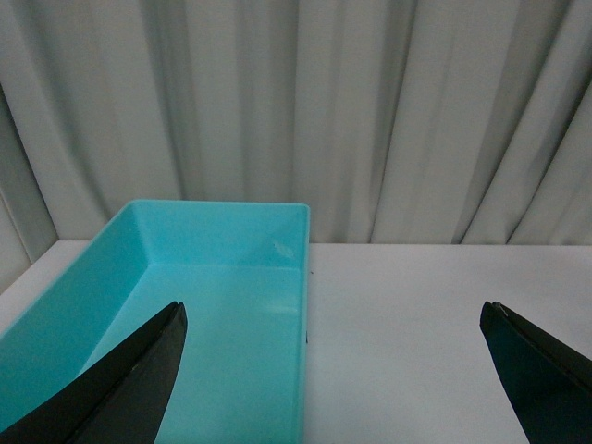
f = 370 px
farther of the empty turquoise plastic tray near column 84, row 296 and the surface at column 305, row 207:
The surface at column 305, row 207.
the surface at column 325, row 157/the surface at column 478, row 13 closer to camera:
The surface at column 478, row 13.
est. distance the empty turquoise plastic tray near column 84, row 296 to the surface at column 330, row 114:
0.35 metres.
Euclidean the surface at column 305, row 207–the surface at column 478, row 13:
0.29 metres.
